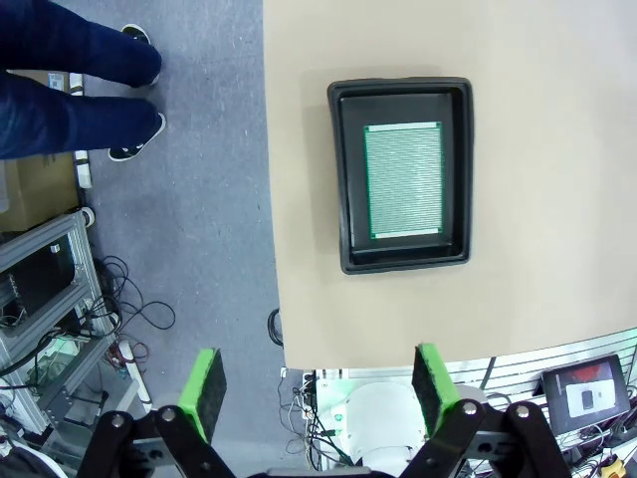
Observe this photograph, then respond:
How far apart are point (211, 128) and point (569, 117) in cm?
110.8

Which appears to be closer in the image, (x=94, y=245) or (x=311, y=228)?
(x=311, y=228)

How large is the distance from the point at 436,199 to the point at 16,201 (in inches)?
50.72

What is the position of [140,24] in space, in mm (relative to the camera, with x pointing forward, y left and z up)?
(1024, 652, 804)

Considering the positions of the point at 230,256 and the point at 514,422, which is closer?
the point at 514,422

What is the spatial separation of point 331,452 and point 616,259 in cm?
60.5

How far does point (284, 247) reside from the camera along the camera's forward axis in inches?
15.43

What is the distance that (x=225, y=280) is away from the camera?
1385 millimetres

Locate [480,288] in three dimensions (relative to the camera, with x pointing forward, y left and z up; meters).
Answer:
(0.406, -0.198, -0.055)

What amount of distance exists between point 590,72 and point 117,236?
5.116 feet

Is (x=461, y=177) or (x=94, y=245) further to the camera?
(x=94, y=245)

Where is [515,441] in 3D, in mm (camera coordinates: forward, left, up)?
(78, -54, -55)

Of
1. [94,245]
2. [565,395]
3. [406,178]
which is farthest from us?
[94,245]

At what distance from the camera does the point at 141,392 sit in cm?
161.8

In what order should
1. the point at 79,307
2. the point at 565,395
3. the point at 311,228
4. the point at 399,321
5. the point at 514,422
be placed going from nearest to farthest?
the point at 514,422, the point at 311,228, the point at 399,321, the point at 565,395, the point at 79,307

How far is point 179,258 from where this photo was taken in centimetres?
135.7

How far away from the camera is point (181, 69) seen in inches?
43.08

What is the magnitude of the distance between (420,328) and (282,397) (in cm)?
138.9

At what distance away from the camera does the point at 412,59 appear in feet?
1.043

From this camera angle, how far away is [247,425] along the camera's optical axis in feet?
5.600

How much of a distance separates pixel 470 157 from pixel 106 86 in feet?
4.396

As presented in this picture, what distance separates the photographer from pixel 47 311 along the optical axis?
986mm

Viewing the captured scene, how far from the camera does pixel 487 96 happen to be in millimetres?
327
